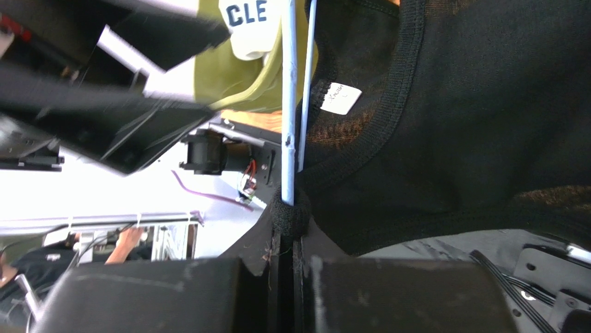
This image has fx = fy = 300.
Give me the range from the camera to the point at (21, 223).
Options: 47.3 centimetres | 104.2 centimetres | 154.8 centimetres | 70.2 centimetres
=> 70.2 centimetres
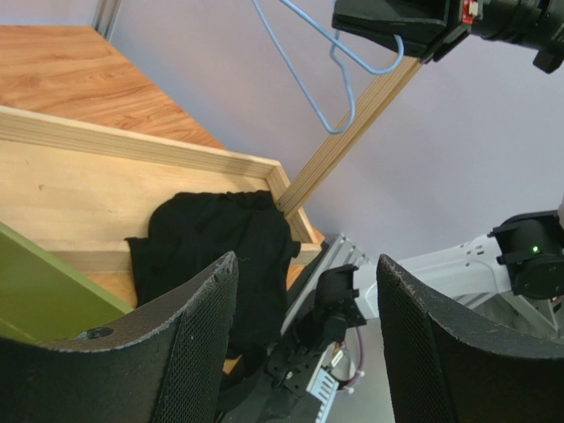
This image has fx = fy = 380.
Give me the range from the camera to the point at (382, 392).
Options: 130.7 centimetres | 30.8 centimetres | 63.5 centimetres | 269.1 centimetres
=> 63.5 centimetres
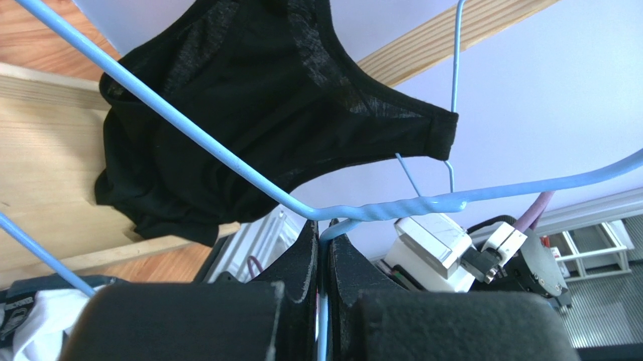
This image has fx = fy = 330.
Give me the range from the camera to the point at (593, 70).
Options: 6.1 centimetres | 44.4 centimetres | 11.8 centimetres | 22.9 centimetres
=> 44.4 centimetres
